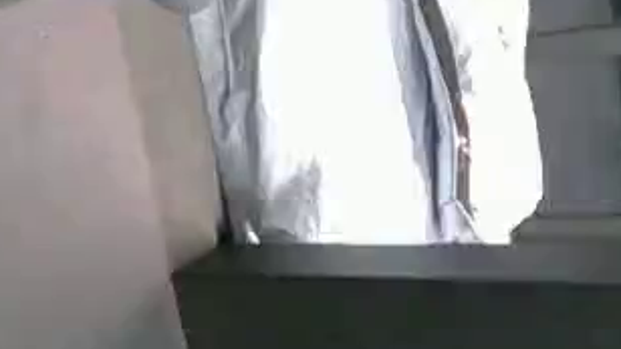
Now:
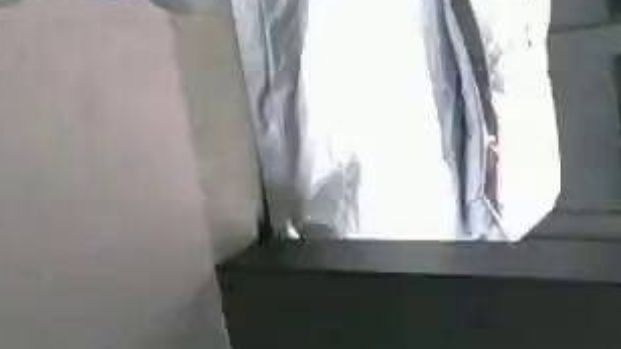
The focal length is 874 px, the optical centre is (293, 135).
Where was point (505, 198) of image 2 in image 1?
[477, 201]
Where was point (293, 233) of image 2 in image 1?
[253, 237]
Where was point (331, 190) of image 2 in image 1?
[291, 194]
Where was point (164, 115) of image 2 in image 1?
[116, 121]
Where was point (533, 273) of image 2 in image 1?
[482, 275]
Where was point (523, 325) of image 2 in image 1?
[473, 329]
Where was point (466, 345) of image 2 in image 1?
out of view
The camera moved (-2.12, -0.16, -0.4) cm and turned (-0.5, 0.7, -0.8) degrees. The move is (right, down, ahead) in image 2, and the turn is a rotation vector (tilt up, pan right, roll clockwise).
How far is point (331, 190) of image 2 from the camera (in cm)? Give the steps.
Same point in image 1: (291, 194)
Lens distortion: small
Corrected for the turn = (291, 194) rotated by (0.5, -0.7, 0.8) degrees = (280, 186)
Parallax in x = 280 − 331 = -51 px
Pixels from centre = 280 − 293 = -13 px
Depth = (focal length × move right − pixels from centre × move ahead) / parallax = (874 × (-2.12) − (-13) × (-0.4)) / (-51) = (-1852.88 − 5.2) / (-51) = -1858.08 / (-51) = 36.4 cm
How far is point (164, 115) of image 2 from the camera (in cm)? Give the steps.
Same point in image 1: (116, 121)
Lens distortion: small
Corrected for the turn = (116, 121) rotated by (0.5, -0.7, 0.8) degrees = (105, 111)
Parallax in x = 105 − 164 = -59 px
Pixels from centre = 105 − 293 = -188 px
Depth = (focal length × move right − pixels from centre × move ahead) / parallax = (874 × (-2.12) − (-188) × (-0.4)) / (-59) = (-1852.88 − 75.2) / (-59) = -1928.08 / (-59) = 32.7 cm
